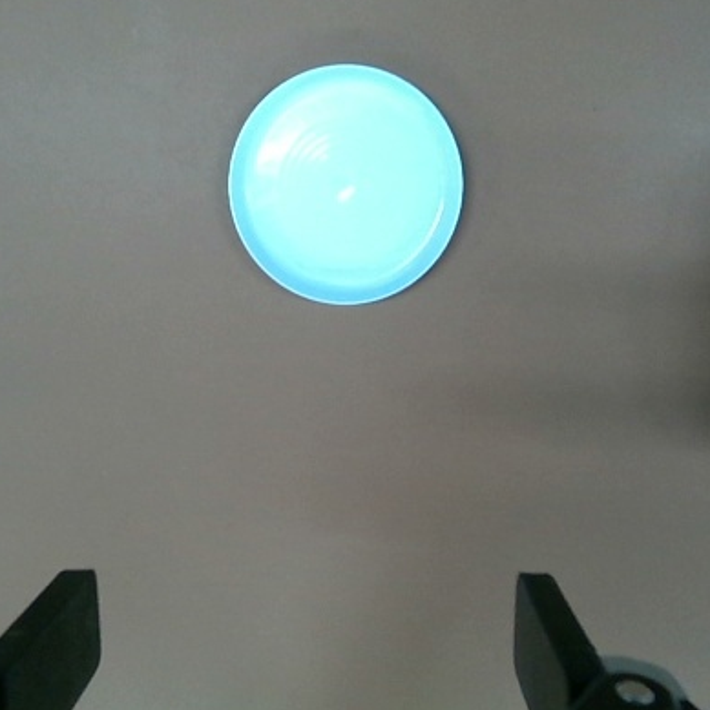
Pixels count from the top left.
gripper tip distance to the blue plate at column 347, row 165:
44.9 centimetres.
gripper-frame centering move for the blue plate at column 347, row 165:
Right: 0.7 centimetres; up: 17.0 centimetres.
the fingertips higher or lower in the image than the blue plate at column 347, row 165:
Lower.
